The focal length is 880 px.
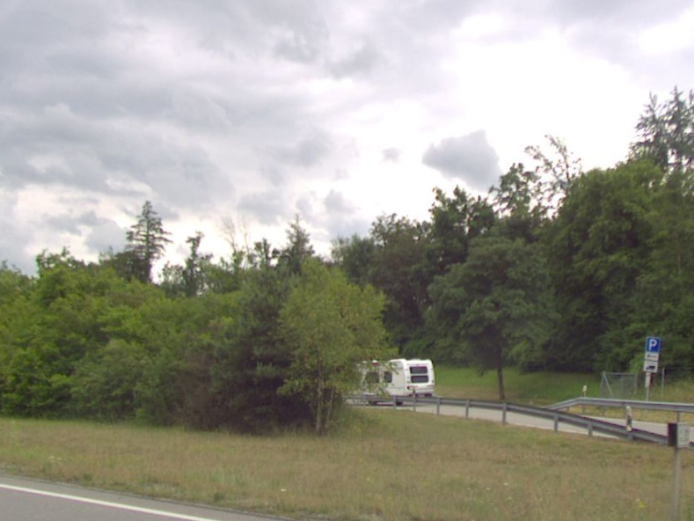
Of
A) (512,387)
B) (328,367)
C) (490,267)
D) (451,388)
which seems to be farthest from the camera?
(451,388)

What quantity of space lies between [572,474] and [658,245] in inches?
1690

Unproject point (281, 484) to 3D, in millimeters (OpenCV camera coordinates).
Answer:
(-990, 3269, 12949)

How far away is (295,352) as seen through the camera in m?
24.7

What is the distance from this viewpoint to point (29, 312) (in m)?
40.0

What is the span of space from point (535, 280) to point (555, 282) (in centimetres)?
541

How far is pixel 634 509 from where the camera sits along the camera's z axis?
1065cm

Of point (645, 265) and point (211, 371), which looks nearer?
point (211, 371)

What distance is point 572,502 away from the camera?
11.2 metres

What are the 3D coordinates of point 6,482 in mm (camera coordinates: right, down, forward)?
(-4509, 2858, 11455)

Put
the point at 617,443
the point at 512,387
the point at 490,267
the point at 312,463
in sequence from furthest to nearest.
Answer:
the point at 512,387
the point at 490,267
the point at 617,443
the point at 312,463

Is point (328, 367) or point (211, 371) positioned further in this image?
point (211, 371)

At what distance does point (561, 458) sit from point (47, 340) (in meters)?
22.8

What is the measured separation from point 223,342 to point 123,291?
16133mm

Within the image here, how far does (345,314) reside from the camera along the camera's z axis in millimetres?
26147

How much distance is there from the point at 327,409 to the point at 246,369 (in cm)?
343

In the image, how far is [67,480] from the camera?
11.3 metres

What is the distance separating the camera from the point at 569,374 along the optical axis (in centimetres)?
5955

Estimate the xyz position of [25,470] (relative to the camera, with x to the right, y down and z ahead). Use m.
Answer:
(-4.77, 3.02, 12.83)

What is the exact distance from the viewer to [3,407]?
3503 cm

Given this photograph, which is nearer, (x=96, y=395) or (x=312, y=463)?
(x=312, y=463)

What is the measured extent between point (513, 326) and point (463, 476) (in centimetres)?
3807

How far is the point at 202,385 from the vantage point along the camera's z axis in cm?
2820
